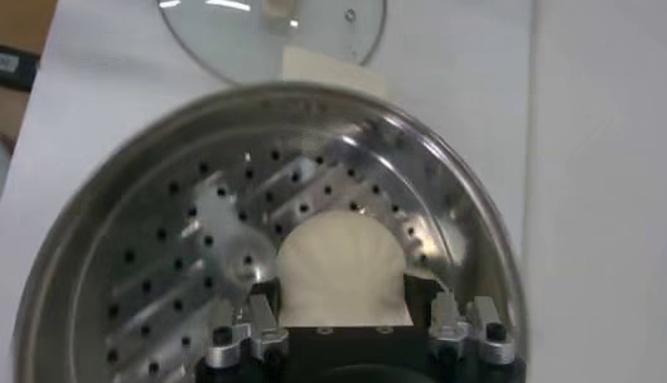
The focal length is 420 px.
**Question:** how far away is the bun near (342, 271) from the camera in this shot
Report lengths in meters.
**Answer:** About 0.233 m

**Question:** How much larger is the depth of the spot at (603, 92) than that of the spot at (525, 337) in meters?
**Answer:** About 0.217 m

**Question:** How much is the distance from the bun near (342, 271) to the spot at (603, 92) in meters?
**Answer:** About 0.445 m

**Question:** how much deeper in the frame is the spot at (416, 108) than the spot at (116, 296)
Report lengths in meters.
**Answer:** About 0.266 m

